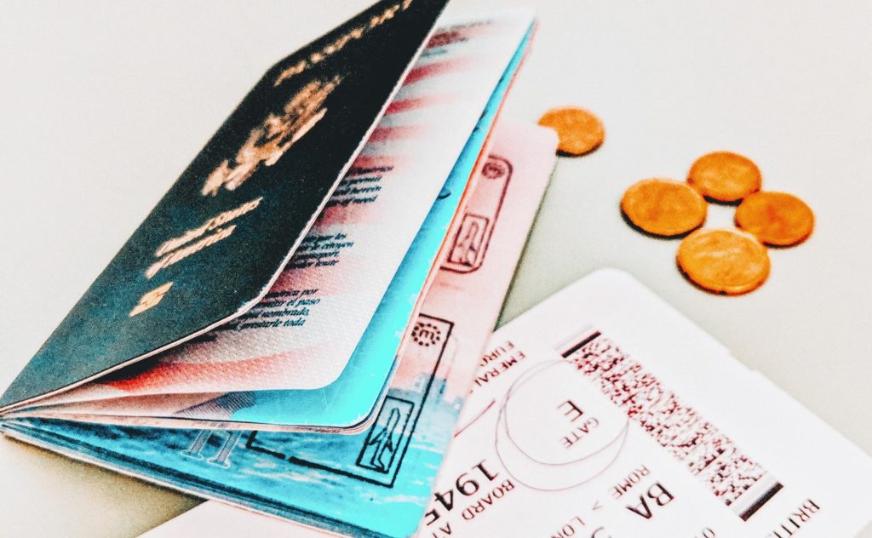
Check the length of the gold coin at (x=724, y=260).
A: 20 millimetres
B: 50 millimetres
C: 31 millimetres
A
The barcode on boarding pass at (x=673, y=424) and the gold coin at (x=724, y=260): distance?
A: 9 millimetres
B: 91 millimetres
C: 19 millimetres
D: 42 millimetres
D
What's the overall length of the barcode on boarding pass at (x=673, y=424)?
A: 23 millimetres
B: 48 millimetres
B
Guess how far the gold coin at (x=724, y=260) is from the lens.
A: 123 millimetres
B: 52 millimetres
C: 80 millimetres
D: 191 millimetres
D
